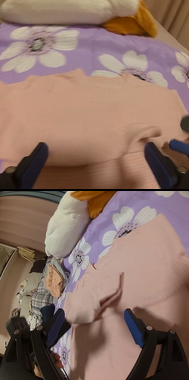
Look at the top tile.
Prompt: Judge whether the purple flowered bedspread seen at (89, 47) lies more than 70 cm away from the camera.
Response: Nope

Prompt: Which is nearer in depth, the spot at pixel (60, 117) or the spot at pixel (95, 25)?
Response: The spot at pixel (60, 117)

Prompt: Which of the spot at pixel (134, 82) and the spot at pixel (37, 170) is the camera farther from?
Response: The spot at pixel (134, 82)

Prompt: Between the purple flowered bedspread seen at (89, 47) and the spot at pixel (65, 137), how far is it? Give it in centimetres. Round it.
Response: About 28 cm

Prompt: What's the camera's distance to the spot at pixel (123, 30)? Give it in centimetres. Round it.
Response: About 39 cm

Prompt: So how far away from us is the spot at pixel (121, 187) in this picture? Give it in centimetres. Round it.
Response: About 13 cm

